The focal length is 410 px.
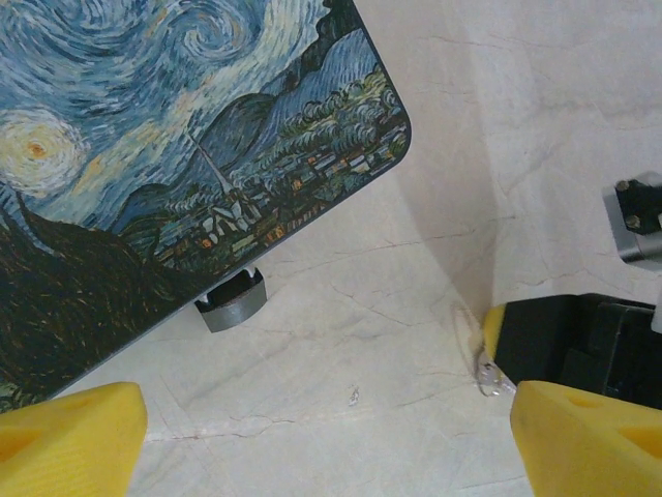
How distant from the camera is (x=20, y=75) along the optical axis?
0.107 m

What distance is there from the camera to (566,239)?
0.296 metres

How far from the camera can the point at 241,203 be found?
0.432 feet

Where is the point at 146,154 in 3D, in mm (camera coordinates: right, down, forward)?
(-53, -28, 120)

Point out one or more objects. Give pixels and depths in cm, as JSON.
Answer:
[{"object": "key", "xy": [488, 373], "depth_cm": 27.6}, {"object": "padlock", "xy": [230, 302], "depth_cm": 17.7}, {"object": "blue swirl-picture box", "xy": [155, 155], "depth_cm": 12.1}]

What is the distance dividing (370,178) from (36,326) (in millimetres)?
114

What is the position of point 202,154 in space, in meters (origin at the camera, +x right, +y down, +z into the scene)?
(-0.038, -0.029, 0.126)

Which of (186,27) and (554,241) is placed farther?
(554,241)

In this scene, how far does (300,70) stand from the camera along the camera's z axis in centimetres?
13.6

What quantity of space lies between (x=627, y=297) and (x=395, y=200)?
0.233m

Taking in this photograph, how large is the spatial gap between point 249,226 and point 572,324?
0.551ft

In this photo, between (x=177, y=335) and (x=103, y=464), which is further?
(x=177, y=335)

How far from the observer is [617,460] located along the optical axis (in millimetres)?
62

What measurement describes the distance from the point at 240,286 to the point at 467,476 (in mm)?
214

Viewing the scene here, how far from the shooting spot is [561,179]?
0.290m

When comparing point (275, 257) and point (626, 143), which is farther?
point (626, 143)

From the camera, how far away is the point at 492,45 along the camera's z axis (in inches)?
10.23

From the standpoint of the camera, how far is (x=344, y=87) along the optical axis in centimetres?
14.3
